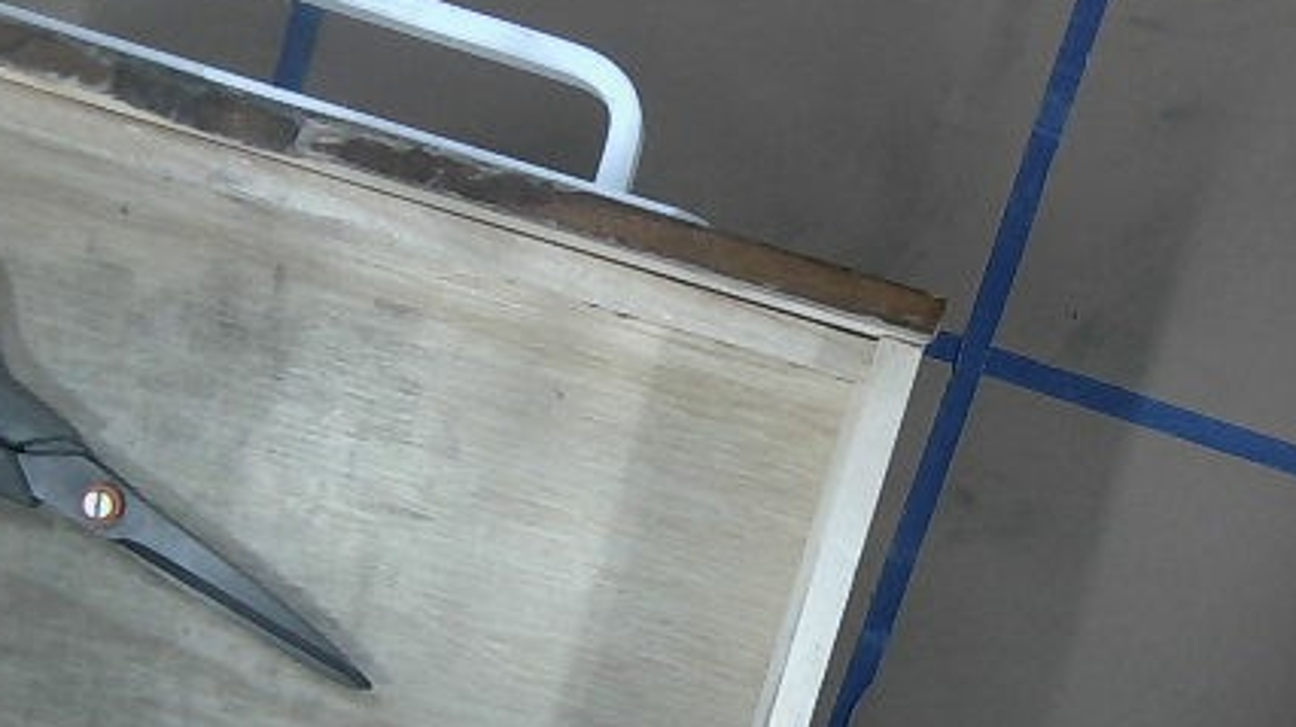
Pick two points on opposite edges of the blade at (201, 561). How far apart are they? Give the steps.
Real span: about 8.6 cm
Endpoints: (26, 456), (321, 633)
Span in pixels = sqrt((321 - 26)^2 + (633 - 456)^2) = 344 px
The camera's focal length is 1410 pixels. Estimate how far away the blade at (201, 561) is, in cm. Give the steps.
Distance from the camera = focal length * real span / span in pixels = 1410 * 8.6 / 344 = 35.2 cm
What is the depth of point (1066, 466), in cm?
47.9
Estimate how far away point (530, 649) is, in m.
0.367
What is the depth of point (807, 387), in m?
0.366
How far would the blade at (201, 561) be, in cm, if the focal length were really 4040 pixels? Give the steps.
Distance from the camera = focal length * real span / span in pixels = 4040 * 8.6 / 344 = 101.0 cm
